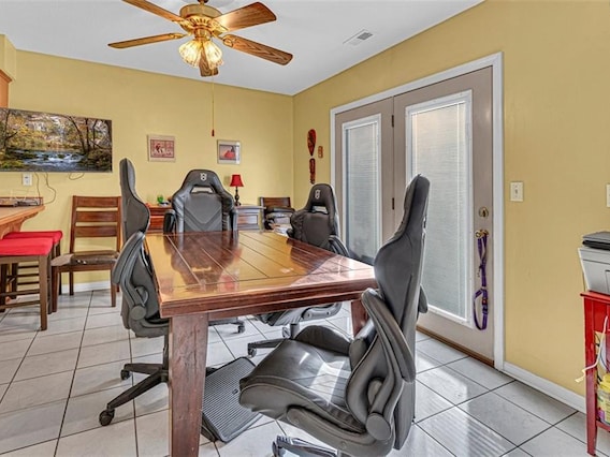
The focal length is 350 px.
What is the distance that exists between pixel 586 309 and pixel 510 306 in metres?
0.72

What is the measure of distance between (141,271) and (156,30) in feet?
8.20

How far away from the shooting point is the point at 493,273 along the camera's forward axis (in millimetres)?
2494

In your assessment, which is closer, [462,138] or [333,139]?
[462,138]

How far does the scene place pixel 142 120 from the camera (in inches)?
165

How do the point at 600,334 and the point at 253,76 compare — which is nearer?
the point at 600,334

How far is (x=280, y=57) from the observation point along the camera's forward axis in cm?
265

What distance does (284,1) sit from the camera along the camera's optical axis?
8.59 ft

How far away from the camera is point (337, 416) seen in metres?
1.01

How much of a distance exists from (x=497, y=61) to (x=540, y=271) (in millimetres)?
1403

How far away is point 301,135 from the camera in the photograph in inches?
198

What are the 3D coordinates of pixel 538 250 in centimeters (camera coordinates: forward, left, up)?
(224, -144, -14)

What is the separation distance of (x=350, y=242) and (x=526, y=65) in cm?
235

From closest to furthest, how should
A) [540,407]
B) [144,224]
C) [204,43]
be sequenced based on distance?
[144,224] < [540,407] < [204,43]

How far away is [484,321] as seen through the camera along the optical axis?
2.55m

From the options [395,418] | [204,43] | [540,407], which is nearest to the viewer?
[395,418]

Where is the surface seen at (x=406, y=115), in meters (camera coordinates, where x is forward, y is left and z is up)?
(3.15, -0.89, 1.00)

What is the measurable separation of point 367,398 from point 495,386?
1696 mm

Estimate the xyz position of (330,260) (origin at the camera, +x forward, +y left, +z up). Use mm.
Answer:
(1852, -129, -165)

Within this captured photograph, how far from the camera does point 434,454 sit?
5.31 ft

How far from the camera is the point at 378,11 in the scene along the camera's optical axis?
2.74 meters

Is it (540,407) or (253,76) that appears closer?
(540,407)

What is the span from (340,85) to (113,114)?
2655mm
